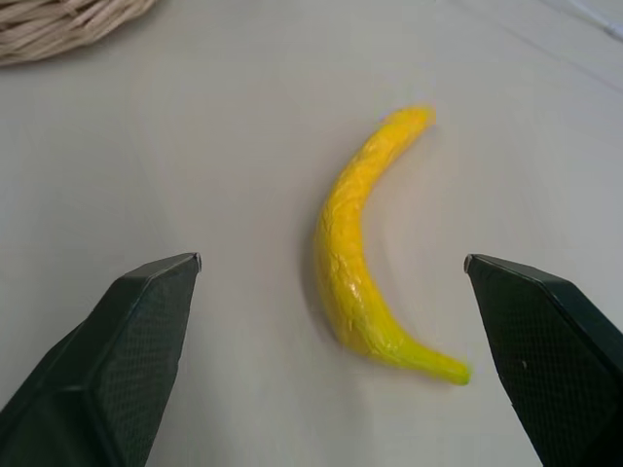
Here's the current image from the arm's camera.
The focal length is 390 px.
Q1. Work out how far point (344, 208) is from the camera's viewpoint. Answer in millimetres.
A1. It's about 171 mm away.

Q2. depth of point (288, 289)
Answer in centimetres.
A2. Maybe 18 cm.

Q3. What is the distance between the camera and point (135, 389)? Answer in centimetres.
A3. Maybe 6 cm.

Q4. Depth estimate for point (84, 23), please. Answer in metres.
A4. Estimated at 0.20 m.

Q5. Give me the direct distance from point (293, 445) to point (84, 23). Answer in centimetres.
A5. About 23 cm apart.

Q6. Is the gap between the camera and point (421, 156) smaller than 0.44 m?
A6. yep

